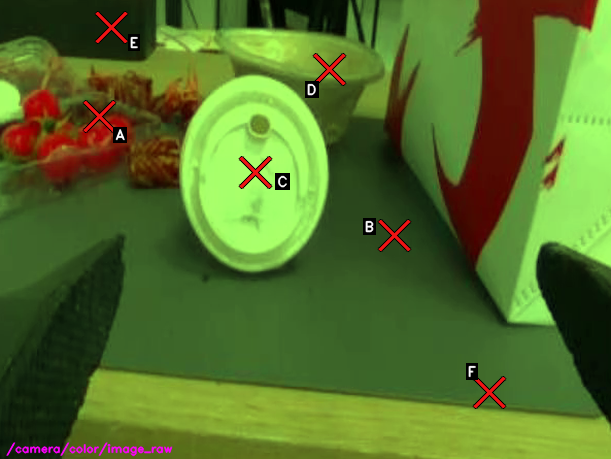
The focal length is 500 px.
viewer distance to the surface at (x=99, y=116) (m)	0.476
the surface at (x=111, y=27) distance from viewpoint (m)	0.712
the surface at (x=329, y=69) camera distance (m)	0.571
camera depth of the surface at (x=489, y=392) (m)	0.252
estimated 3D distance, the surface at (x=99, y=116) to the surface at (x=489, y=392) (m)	0.396
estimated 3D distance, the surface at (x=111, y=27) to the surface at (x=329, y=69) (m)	0.350
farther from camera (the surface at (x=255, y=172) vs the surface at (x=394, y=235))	surface at (x=394, y=235)
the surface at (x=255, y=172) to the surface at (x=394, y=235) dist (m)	0.125
